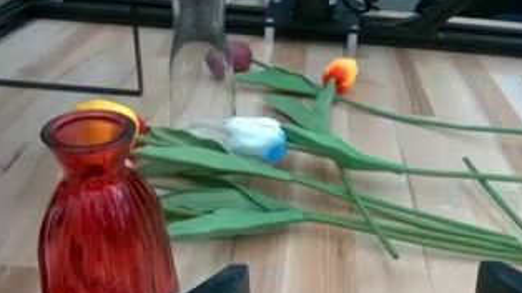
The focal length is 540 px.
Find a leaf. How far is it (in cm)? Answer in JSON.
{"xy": [325, 145], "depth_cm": 39.3}
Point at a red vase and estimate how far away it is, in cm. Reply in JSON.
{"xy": [107, 268], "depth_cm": 23.3}
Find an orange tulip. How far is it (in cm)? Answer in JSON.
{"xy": [343, 70], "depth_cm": 54.4}
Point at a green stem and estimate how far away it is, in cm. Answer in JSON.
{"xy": [517, 220], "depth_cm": 38.1}
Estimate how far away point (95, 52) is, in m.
0.608
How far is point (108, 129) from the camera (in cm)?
23.0
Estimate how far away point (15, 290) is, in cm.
29.1
